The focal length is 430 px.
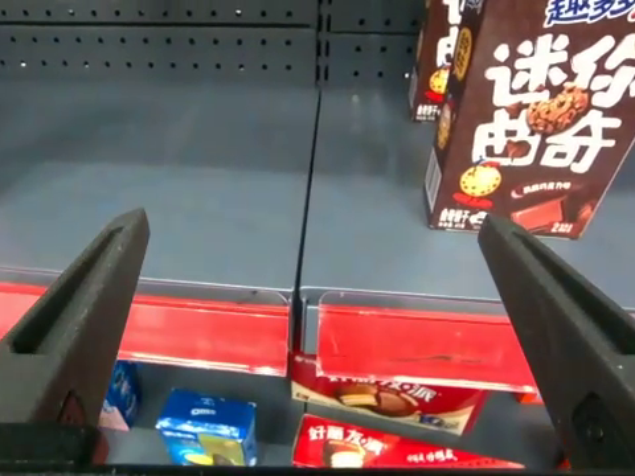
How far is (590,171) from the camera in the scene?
247 mm

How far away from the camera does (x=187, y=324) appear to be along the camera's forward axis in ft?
0.773

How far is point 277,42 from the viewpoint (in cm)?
44.4

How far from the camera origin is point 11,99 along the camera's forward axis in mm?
422

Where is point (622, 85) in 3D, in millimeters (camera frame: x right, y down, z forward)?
(145, -73, 217)

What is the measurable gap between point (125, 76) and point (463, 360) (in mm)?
443

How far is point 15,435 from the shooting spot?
0.057 m

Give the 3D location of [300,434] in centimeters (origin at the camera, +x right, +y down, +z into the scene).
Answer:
(-1.9, 22.1, 48.8)

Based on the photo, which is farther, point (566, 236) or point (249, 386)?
point (249, 386)

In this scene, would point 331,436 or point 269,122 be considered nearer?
point 269,122

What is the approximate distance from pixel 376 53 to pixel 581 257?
29.7 centimetres

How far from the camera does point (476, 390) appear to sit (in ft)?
1.785

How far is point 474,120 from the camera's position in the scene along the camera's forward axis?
0.234 meters

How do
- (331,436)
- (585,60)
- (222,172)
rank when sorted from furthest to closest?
(331,436), (222,172), (585,60)

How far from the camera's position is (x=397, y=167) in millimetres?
340

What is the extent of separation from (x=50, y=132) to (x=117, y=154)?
0.082 meters

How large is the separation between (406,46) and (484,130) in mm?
259

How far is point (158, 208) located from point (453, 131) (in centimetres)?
19.2

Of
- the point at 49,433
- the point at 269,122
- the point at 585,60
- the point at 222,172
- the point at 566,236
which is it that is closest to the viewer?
the point at 49,433

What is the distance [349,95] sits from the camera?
17.73 inches

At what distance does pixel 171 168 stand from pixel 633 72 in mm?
286

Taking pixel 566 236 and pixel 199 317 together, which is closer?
pixel 199 317

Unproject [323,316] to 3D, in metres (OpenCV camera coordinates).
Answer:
(0.003, 0.042, 0.232)
